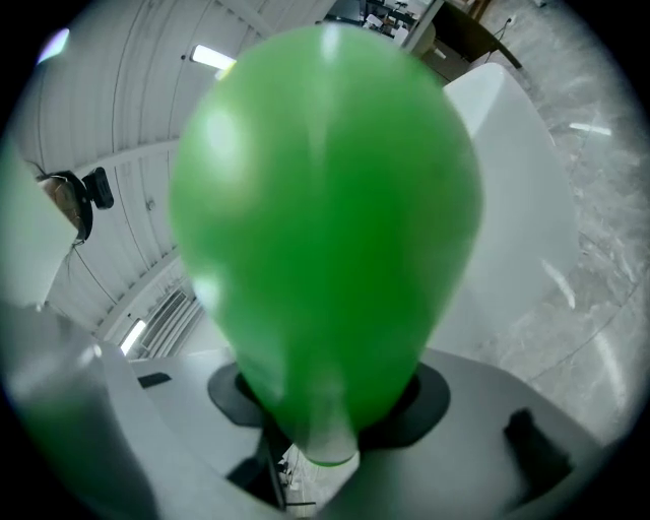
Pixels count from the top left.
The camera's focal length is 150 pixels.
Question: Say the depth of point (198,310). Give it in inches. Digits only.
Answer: 109.9

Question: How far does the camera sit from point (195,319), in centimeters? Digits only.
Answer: 268.0

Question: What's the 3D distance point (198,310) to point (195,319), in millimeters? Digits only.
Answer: 220

